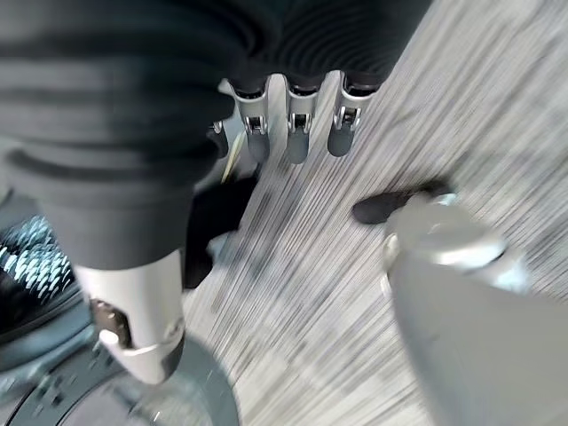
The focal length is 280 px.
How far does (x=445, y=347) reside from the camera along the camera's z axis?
0.575 feet

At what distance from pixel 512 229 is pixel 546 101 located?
0.647ft

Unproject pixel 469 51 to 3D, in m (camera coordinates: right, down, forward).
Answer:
(0.298, -0.262, 0.419)

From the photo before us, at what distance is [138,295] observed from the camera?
0.073 metres

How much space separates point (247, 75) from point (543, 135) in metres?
0.544

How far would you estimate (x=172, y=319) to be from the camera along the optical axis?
86 mm

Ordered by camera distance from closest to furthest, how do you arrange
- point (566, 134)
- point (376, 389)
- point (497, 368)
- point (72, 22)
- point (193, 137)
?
point (72, 22)
point (193, 137)
point (497, 368)
point (566, 134)
point (376, 389)

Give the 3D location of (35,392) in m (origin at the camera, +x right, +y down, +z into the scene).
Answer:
(-0.336, 0.239, 0.401)

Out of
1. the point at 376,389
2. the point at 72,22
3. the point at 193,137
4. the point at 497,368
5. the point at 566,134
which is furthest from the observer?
the point at 376,389

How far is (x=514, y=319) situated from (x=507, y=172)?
423mm

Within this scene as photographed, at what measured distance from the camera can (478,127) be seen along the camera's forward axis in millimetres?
445

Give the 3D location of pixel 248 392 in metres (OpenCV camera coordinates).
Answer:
(-0.071, 0.542, 0.920)

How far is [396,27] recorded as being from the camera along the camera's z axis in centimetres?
6.9

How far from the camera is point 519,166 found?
440 millimetres

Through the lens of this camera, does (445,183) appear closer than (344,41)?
No

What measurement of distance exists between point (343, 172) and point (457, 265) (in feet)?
1.166

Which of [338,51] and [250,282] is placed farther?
[250,282]

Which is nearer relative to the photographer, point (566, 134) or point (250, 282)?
point (566, 134)

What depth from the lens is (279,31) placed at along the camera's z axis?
2.48 inches

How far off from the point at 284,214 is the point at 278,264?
0.443 ft

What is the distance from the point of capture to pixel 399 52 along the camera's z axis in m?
0.081

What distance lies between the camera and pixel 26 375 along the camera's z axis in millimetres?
393

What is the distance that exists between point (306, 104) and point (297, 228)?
503 millimetres
